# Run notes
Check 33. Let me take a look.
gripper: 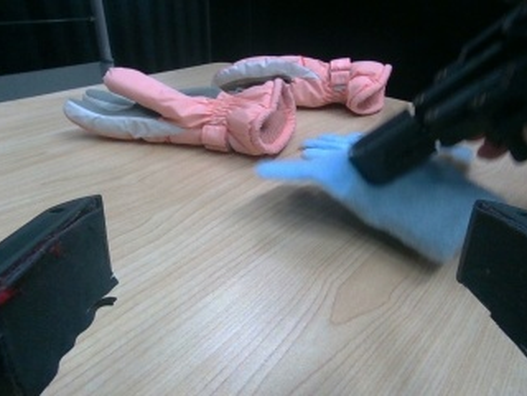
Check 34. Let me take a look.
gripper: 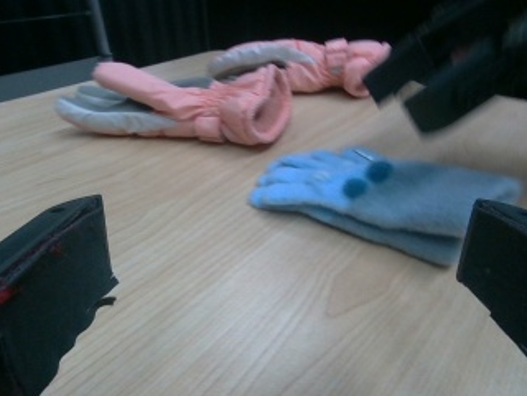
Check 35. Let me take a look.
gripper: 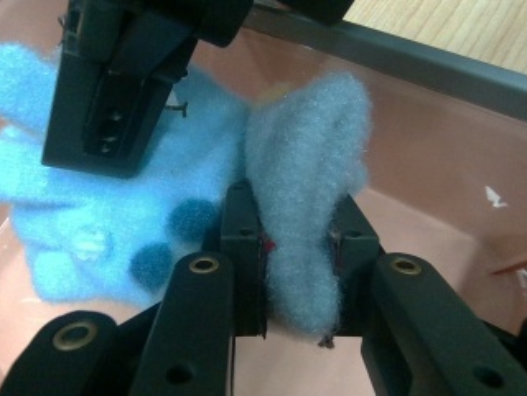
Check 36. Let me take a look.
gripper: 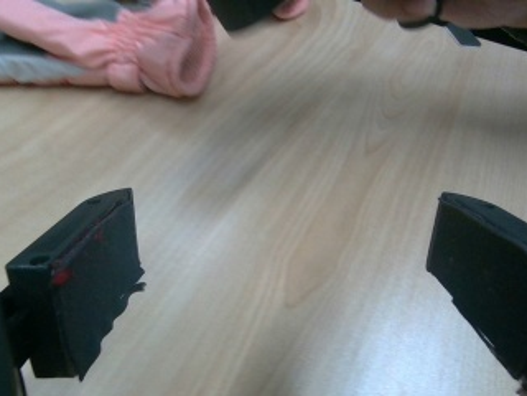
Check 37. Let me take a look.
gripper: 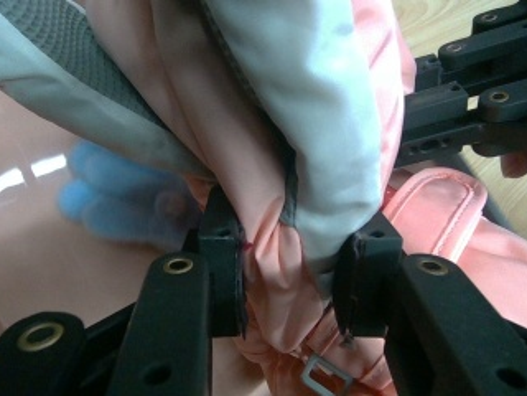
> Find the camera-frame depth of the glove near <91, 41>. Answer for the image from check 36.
237 mm or so.
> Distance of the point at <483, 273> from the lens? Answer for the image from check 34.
85 mm.
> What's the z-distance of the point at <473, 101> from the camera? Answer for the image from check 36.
The camera is 303 mm from the point at <473, 101>.
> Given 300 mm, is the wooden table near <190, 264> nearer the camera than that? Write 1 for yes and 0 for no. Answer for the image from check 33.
1
